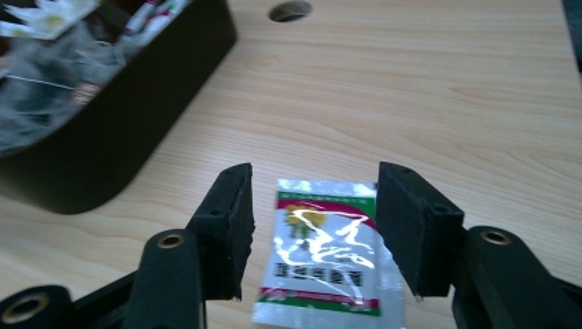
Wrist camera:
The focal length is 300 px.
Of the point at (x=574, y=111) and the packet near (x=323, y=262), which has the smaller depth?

packet near (x=323, y=262)

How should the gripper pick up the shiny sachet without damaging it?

Close the fingers gently on its side edges and lift slowly, so the thin wrapper doesn't tear.

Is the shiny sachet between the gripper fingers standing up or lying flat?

lying flat

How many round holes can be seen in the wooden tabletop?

one

